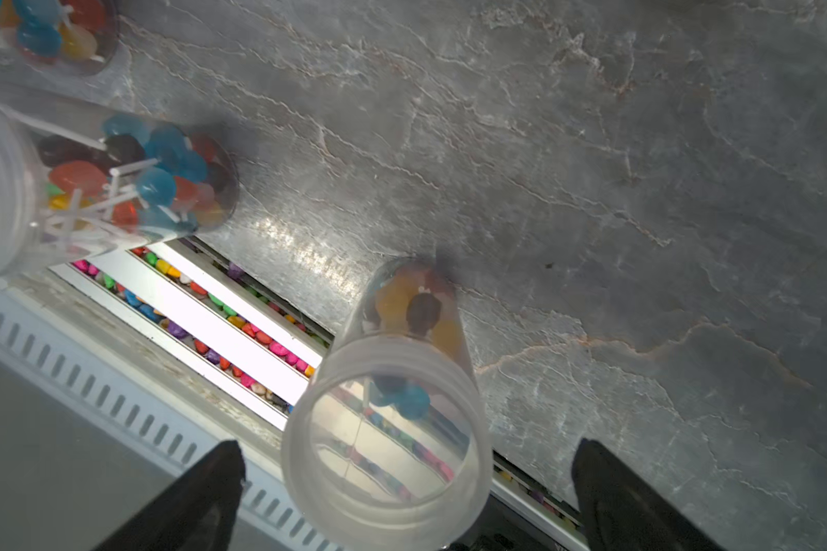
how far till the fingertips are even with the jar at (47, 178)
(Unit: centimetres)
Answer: ~3.6 cm
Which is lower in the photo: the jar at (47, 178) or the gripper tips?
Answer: the gripper tips
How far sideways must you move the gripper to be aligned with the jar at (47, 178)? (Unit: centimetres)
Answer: left: 10.4 cm
